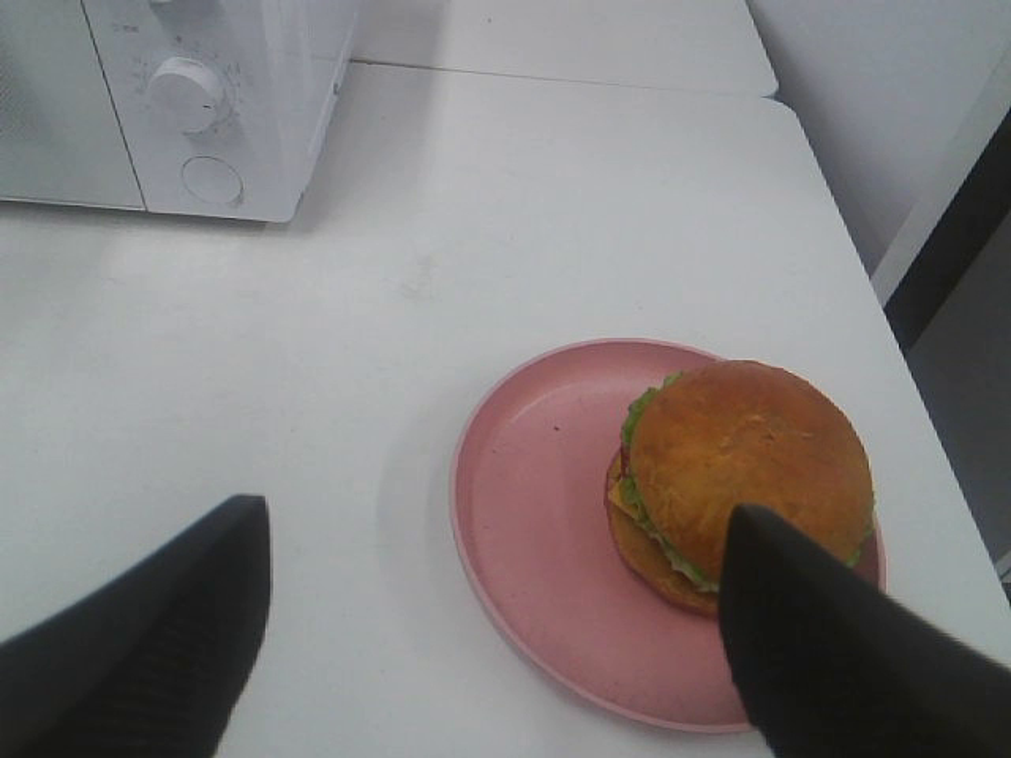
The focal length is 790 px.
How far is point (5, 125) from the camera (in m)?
0.466
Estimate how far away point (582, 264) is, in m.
0.532
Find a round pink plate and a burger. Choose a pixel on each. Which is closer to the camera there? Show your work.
Round pink plate: at (537, 476), depth ~ 40.4 cm
Burger: at (743, 471), depth ~ 30.8 cm
Comparison: 30.8 < 40.4
Closer to the camera: burger
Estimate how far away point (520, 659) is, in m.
0.345
